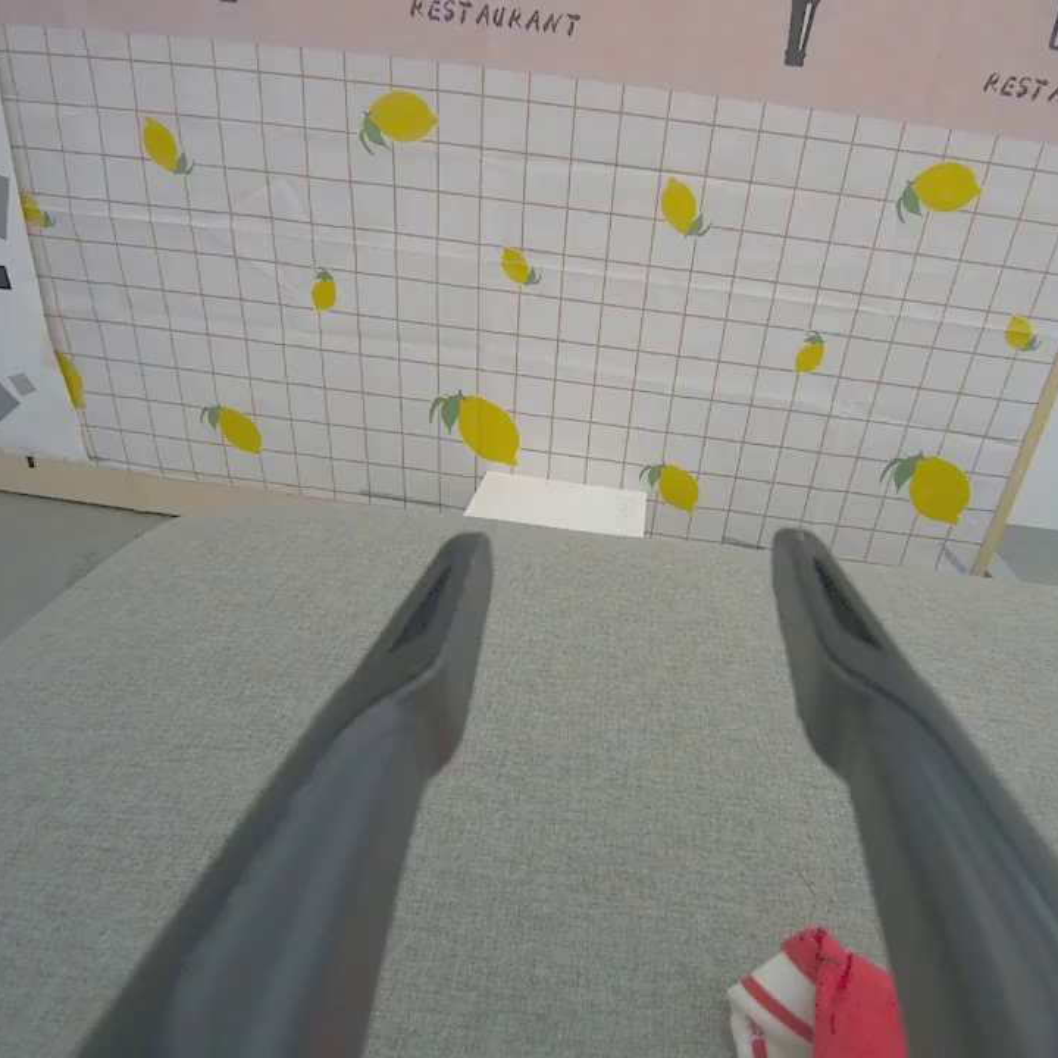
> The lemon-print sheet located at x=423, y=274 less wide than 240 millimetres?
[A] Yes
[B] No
[B] No
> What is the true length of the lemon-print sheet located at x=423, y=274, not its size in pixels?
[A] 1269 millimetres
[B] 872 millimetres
[A] 1269 millimetres
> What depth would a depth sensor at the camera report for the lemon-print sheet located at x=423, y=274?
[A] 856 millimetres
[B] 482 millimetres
[A] 856 millimetres
